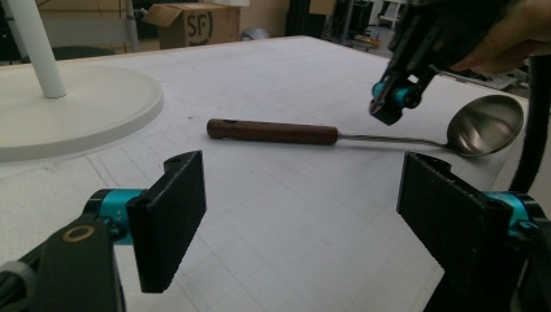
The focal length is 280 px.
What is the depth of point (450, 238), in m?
0.079
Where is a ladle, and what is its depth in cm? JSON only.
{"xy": [485, 126], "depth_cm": 29.7}
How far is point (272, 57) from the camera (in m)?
0.543
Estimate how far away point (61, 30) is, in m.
1.657
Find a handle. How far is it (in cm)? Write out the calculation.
Location: (243, 130)
Edges: (207, 128), (338, 136)
Span in the image = √((338 − 207)² + (136 − 128)²) = 131 px
Physical span ≈ 12.8 cm
Depth = focal length × physical span / span in the image = 280 × 12.8 / 131 = 27.4 cm
